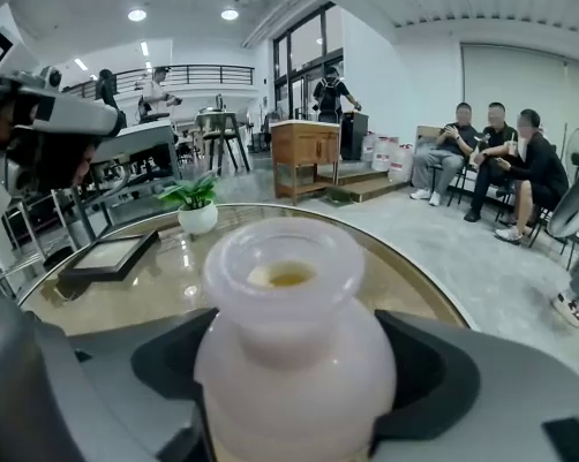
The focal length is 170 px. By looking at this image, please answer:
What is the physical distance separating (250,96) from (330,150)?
6578mm

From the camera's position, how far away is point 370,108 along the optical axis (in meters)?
2.842

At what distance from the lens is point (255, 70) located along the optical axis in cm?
529.4

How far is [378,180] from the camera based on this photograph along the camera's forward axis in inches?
86.90

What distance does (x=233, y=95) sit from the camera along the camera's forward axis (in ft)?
18.112

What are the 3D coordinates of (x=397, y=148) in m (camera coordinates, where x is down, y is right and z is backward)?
(-1.181, 1.519, -2.061)

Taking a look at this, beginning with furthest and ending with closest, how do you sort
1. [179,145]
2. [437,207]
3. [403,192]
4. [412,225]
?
1. [179,145]
2. [403,192]
3. [437,207]
4. [412,225]

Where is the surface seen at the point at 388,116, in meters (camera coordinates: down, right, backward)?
(-2.174, 1.848, -2.640)

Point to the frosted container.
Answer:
(293, 364)

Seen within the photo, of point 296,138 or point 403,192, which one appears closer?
point 296,138

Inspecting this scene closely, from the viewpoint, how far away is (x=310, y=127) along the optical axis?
1.345 metres

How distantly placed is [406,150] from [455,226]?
137.8cm

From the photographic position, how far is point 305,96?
14.342ft

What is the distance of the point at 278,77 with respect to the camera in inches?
194.60

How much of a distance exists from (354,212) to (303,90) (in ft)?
16.197

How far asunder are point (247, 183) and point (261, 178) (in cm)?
15.4

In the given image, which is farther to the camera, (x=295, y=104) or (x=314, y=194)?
(x=295, y=104)

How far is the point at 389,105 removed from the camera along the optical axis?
2.524 metres
